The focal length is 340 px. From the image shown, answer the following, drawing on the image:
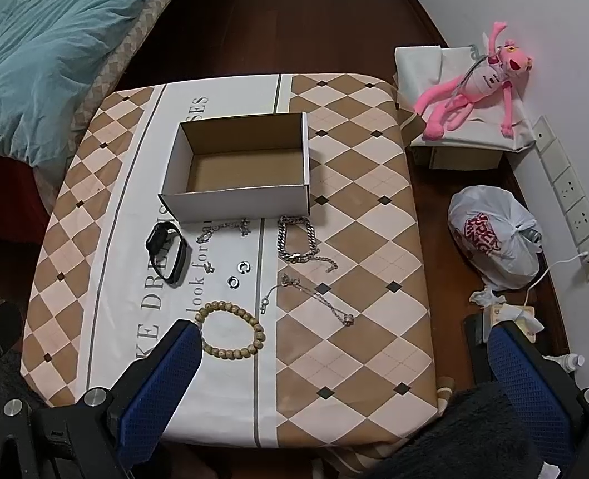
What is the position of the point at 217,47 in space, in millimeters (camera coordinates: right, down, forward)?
(-384, -868, 1376)

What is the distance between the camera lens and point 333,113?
52.3 cm

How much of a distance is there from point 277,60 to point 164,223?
3.732 ft

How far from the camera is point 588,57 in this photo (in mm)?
462

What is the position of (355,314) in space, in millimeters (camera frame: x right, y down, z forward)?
(68, 86, 383)

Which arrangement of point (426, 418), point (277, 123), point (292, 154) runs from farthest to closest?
point (292, 154) → point (277, 123) → point (426, 418)

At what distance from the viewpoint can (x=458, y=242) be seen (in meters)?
0.825

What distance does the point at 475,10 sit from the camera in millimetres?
886

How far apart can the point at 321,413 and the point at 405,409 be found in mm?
91

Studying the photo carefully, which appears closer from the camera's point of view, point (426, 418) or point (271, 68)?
point (426, 418)

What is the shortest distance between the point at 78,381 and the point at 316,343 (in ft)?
1.063

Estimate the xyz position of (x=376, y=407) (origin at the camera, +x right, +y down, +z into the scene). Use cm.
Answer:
(8.4, 18.4, 33.5)

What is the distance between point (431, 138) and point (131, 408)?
0.826 meters

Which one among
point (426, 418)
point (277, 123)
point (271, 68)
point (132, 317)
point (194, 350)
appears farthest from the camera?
point (271, 68)

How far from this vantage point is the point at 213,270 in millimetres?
418

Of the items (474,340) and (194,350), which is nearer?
(194,350)

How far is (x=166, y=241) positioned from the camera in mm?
439

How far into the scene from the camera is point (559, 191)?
66.5cm

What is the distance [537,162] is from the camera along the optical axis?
74.3cm

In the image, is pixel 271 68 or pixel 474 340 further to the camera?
pixel 271 68

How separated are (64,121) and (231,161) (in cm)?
37.3

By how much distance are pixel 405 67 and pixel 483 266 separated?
65.3 centimetres

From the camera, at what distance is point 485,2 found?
812 millimetres
